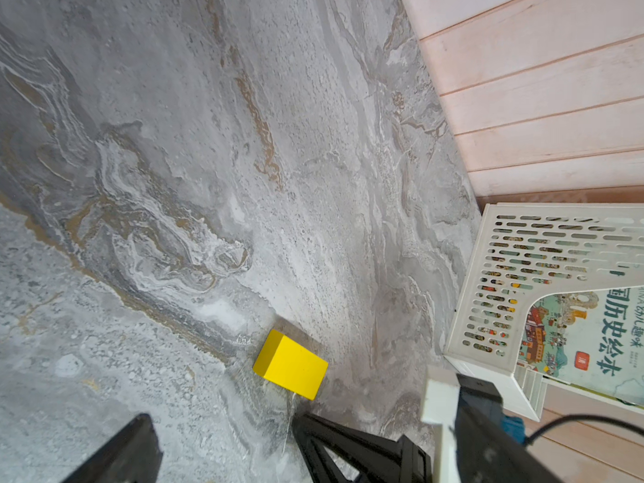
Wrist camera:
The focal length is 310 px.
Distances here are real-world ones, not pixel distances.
The Euclidean distance from pixel column 37, row 106 to pixel column 483, row 204 measures 23 inches.
Compared with pixel column 163, row 376, pixel column 566, row 381 is farther from the lens by 10 inches.
The camera is separated from pixel column 24, row 197 by 5 inches.
Between pixel column 325, row 279 and pixel column 37, row 106, the one more in the foreground is pixel column 37, row 106.
The estimated distance from pixel column 566, row 381 to pixel column 24, row 197 is 23 inches.
